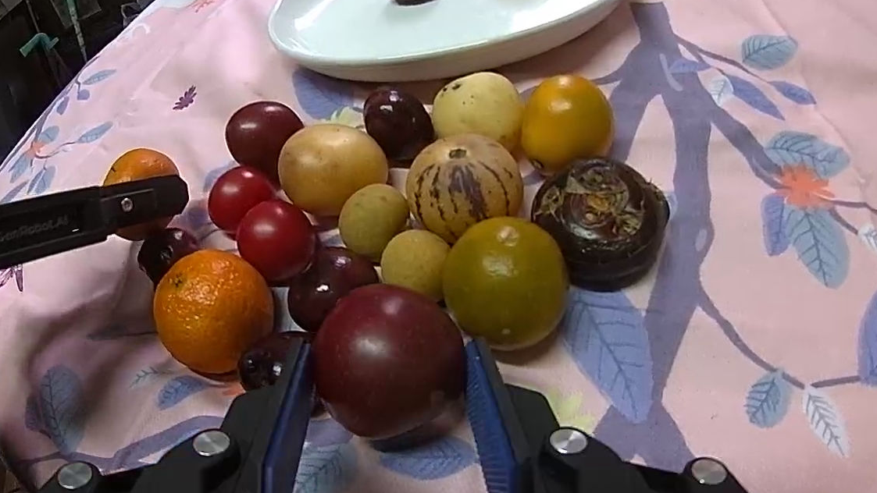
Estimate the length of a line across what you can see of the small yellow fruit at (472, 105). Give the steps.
Real size ≈ 3.7 cm
Opposite edges: (434, 98), (522, 115)
Size in pixels = sqrt((522 - 434)^2 + (115 - 98)^2) = 90 px
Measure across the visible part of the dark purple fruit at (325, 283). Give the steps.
Real size ≈ 3.2 cm
Opposite edges: (289, 312), (361, 256)
Size in pixels = sqrt((361 - 289)^2 + (312 - 256)^2) = 91 px
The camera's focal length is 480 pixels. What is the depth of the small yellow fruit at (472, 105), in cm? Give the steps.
Depth = focal length * real size / size in pixels = 480 * 3.7 / 90 = 19.7 cm
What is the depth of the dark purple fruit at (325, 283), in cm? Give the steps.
Depth = focal length * real size / size in pixels = 480 * 3.2 / 91 = 16.9 cm
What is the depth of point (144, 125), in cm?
33.9
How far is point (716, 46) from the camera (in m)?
0.206
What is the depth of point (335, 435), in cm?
13.8
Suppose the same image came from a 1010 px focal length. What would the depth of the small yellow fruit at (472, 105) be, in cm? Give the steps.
Depth = focal length * real size / size in pixels = 1010 * 3.7 / 90 = 41.5 cm
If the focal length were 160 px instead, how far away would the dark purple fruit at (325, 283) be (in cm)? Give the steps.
Depth = focal length * real size / size in pixels = 160 * 3.2 / 91 = 5.6 cm
